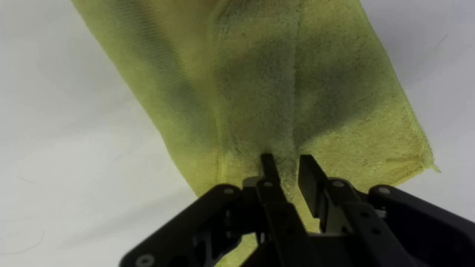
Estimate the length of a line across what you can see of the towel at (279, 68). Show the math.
Real size: about 14.4 cm
Endpoints: (160, 133), (368, 21)
Apparent size = sqrt((368 - 160)^2 + (133 - 21)^2) = 236 px
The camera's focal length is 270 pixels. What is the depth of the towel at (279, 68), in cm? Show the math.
Depth = focal length * real size / apparent size = 270 * 14.4 / 236 = 16.5 cm
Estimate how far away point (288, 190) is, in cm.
18.5
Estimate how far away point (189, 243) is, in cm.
8.9
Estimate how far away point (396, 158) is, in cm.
18.5
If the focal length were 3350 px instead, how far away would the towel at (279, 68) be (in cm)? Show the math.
Depth = focal length * real size / apparent size = 3350 * 14.4 / 236 = 204.4 cm
